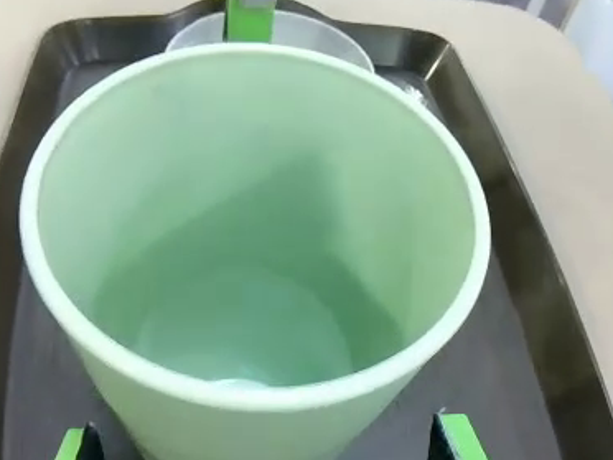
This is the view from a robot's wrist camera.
Input: delta depth the surface at (20, 251) vs the surface at (226, 99)? Measure in centimeters. Round it.
Output: 15 cm
Input: Taking depth into account, what's the distance between the surface at (305, 427) and the surface at (452, 93)? Measure in centimeters. Round it.
Output: 35 cm
Input: From this vantage point, how far off is the surface at (503, 361)? Measure in centimeters. Round it.
Output: 28 cm
Input: Which is the far one, the surface at (452, 93) or the surface at (142, 378)?
Output: the surface at (452, 93)
Input: From the camera, how far is the surface at (524, 267)? Measure in centimeters. Round it.
Output: 31 cm
Input: How far from the camera would you say the surface at (305, 427) is? Measure in centimeters. Round it.
Output: 9 cm
